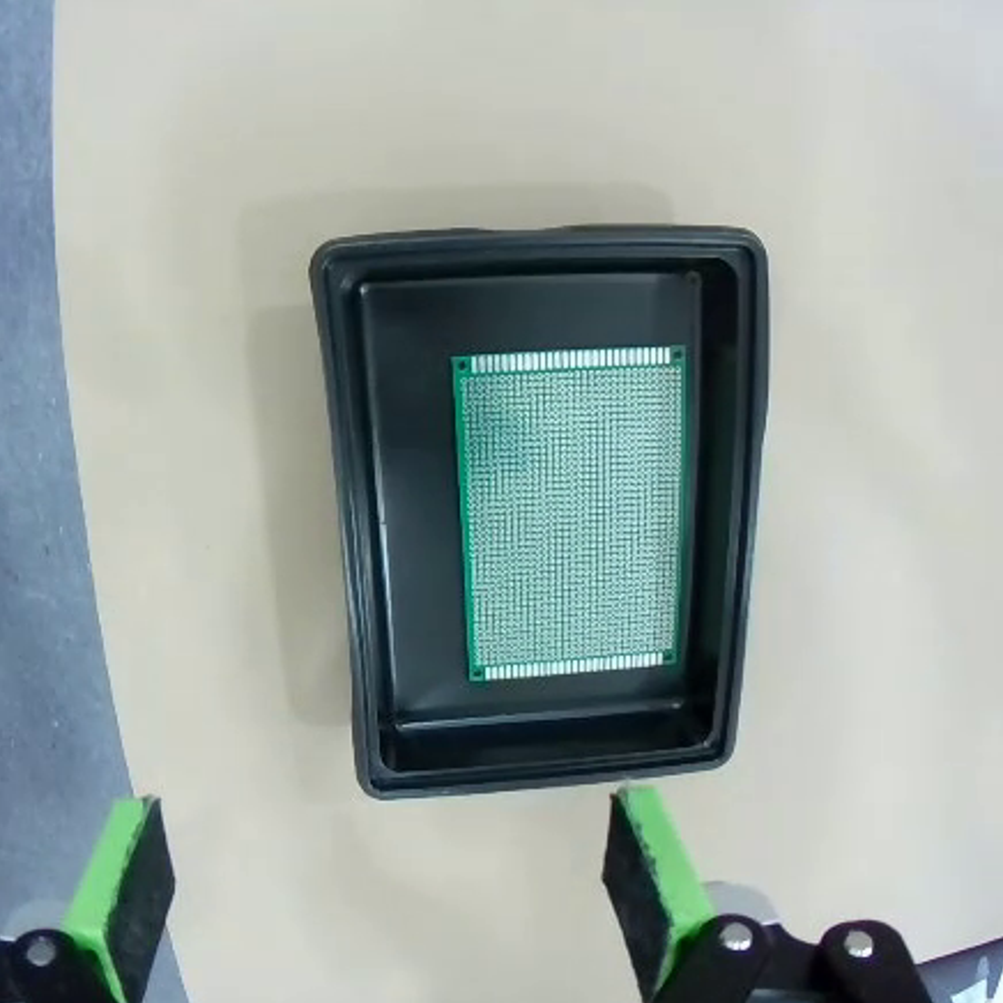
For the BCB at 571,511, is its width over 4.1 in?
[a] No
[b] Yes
[a]
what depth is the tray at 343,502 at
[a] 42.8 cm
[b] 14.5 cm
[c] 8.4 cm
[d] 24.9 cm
[d]
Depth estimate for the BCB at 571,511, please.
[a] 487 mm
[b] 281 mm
[b]
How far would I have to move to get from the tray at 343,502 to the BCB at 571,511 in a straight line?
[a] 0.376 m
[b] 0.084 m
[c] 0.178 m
[b]
